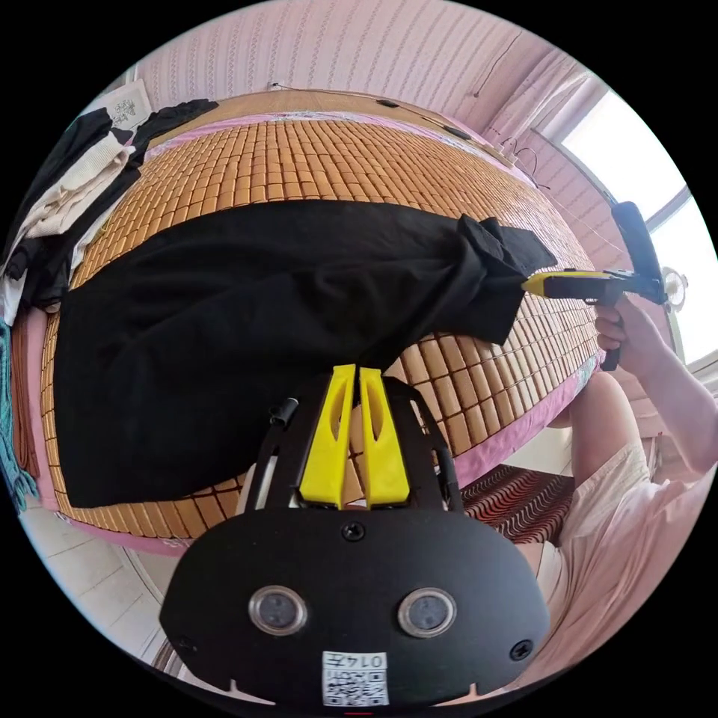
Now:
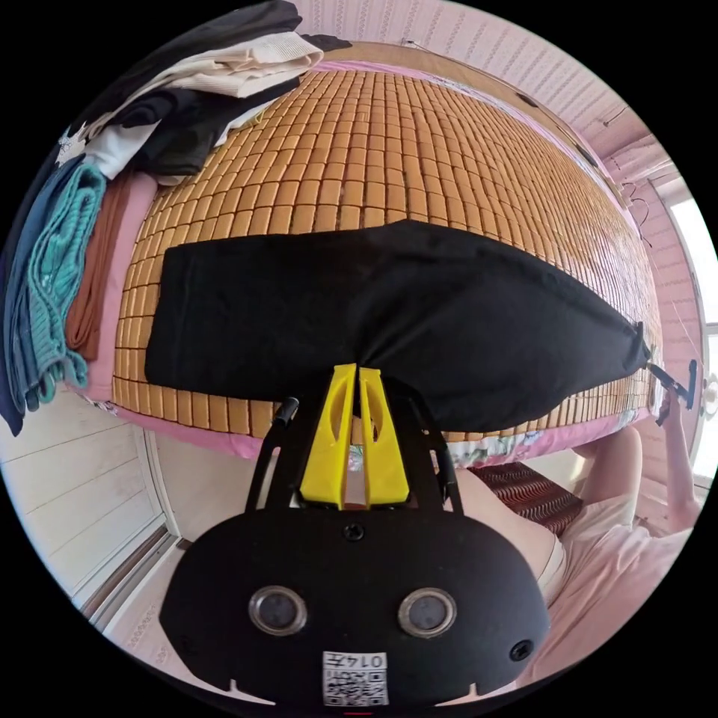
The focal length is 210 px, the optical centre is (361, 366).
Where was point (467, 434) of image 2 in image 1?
hidden
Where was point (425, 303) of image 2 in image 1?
[197, 377]
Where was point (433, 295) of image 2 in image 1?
[204, 364]
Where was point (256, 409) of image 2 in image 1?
[124, 509]
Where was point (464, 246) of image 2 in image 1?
[239, 289]
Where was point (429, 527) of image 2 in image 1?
on the gripper
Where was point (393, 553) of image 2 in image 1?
on the gripper
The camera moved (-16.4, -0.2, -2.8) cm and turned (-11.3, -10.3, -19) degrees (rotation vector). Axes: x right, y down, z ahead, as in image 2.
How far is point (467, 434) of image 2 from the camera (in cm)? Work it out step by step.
In image 1: hidden, so can't triangulate
Depth by eye ≈ 21.3 cm
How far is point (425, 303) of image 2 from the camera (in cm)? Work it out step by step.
In image 1: (197, 377)
Lens distortion: too large to triangulate
Depth by eye ≈ 19.2 cm
